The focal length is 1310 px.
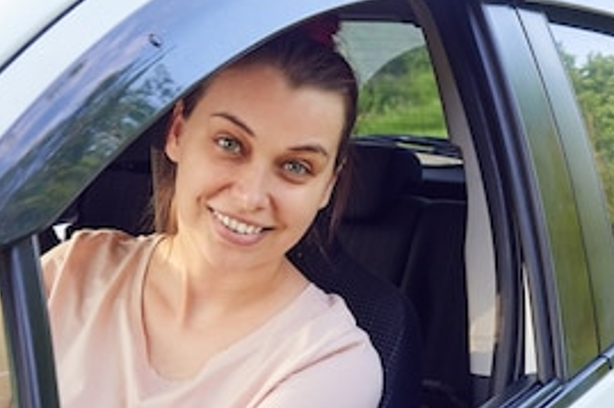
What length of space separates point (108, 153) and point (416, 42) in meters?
1.43

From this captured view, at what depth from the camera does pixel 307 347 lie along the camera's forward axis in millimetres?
1751

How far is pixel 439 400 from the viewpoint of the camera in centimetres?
210

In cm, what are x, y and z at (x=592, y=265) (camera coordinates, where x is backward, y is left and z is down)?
(-182, -39, 8)

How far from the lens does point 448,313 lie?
7.53ft

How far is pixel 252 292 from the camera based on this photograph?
1861 mm

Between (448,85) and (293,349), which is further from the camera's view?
(448,85)

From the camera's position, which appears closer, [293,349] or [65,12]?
[65,12]

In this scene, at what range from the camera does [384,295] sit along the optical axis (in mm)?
2038

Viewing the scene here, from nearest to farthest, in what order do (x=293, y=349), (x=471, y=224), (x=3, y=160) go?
(x=3, y=160), (x=293, y=349), (x=471, y=224)

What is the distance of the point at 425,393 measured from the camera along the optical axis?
212 cm

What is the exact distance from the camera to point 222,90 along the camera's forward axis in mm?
1782

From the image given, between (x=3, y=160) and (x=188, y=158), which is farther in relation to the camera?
(x=188, y=158)

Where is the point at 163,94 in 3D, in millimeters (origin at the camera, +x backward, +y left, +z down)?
(-1157, 127, -97)

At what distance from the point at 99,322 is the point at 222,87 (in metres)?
0.38

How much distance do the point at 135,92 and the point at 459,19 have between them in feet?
2.46

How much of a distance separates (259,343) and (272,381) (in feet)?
0.33

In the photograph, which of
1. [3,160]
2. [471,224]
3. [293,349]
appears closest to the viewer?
[3,160]

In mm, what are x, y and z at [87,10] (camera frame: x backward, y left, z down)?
(-1115, 188, -166)

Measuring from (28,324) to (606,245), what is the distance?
1.05m

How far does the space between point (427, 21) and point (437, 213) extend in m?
0.62

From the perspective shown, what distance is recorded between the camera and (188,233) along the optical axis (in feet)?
6.17

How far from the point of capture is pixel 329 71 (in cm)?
186
